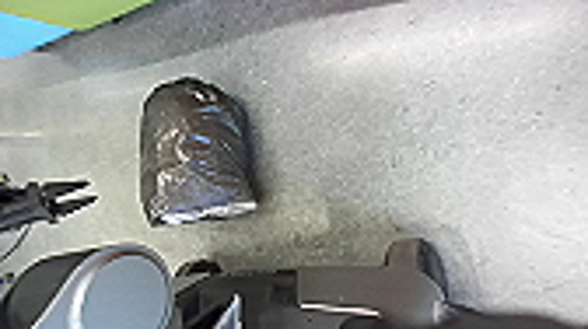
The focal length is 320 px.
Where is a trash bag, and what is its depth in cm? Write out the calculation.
Position in the image: (197, 183)
Opposite edges: (189, 78), (199, 218)
Apparent size = sqrt((199 - 189)**2 + (218 - 78)**2) = 140 px
Physical size ~ 30.6 cm
Distance = focal length * physical size / apparent size = 320 * 30.6 / 140 = 69.9 cm
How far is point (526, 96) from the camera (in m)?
0.508
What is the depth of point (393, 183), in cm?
62.6
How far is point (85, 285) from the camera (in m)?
0.294
